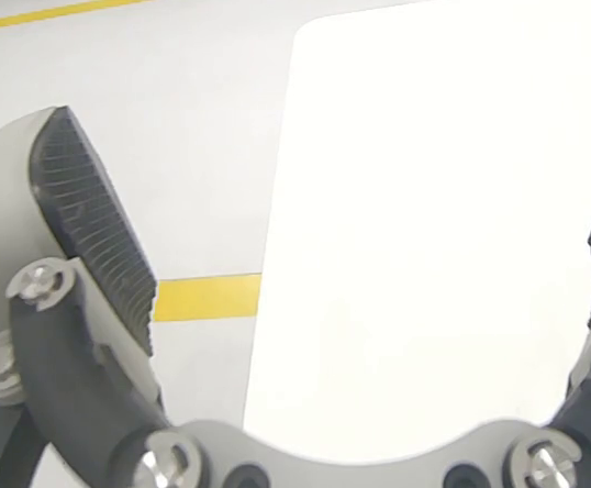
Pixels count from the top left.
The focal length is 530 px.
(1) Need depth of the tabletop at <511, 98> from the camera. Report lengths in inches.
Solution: 14.7 in
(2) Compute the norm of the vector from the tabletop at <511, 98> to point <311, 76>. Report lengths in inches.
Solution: 6.8 in
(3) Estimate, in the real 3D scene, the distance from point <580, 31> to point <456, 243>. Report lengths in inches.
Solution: 9.2 in
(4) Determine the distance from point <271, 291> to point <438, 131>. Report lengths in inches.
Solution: 6.5 in
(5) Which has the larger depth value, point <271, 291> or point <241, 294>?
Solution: point <241, 294>
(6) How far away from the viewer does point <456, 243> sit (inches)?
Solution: 12.7 in
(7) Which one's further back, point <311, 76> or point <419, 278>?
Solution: point <311, 76>
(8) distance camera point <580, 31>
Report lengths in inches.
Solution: 15.4 in
